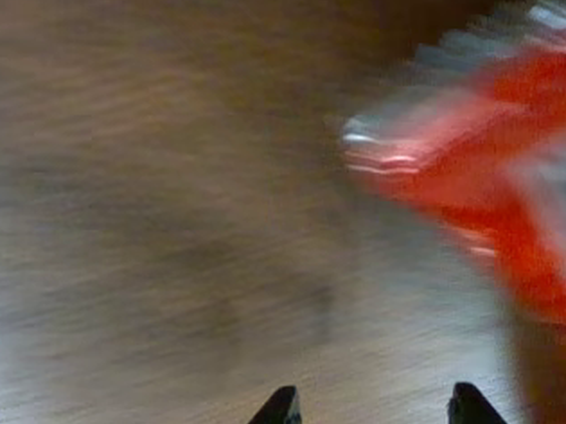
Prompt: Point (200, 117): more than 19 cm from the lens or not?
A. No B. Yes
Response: A

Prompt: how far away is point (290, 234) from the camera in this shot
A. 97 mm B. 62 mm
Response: A

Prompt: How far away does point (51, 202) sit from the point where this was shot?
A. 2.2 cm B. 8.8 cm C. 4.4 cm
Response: B

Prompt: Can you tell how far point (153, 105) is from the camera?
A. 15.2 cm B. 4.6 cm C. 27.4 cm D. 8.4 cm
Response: D

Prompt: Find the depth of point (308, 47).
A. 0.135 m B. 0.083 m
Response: B

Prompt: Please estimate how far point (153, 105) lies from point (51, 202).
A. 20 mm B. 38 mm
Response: A

